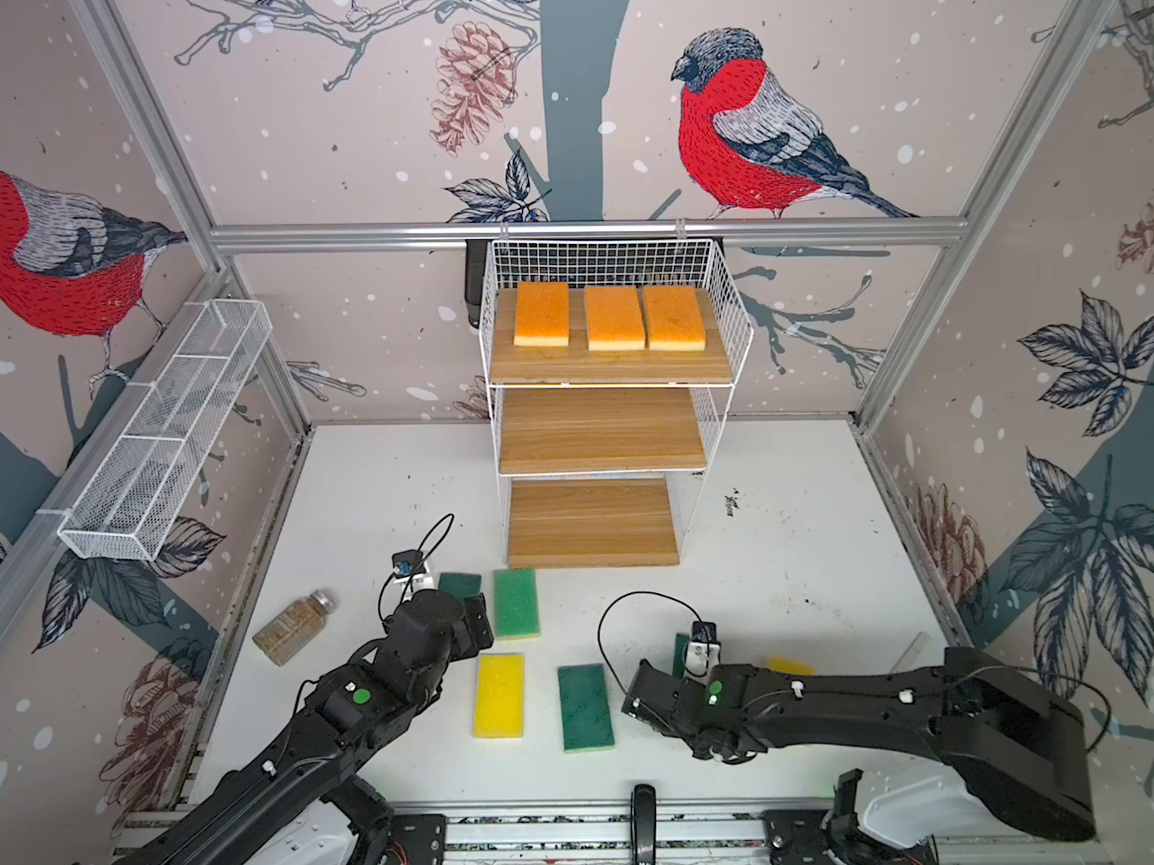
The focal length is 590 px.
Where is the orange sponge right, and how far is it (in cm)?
(674, 321), 74.7 cm
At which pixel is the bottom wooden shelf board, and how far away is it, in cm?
(553, 524), 106.0 cm
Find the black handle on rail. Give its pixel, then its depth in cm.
(642, 801), 75.0 cm
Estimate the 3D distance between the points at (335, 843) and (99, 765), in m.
0.366
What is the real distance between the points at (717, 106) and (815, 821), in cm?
97.5
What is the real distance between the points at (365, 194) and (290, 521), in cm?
58.3
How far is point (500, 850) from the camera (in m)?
0.752
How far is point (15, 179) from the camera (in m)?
0.637
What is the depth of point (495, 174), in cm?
90.6
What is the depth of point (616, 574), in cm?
100.0
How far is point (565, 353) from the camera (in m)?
0.739
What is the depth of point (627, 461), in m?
0.837
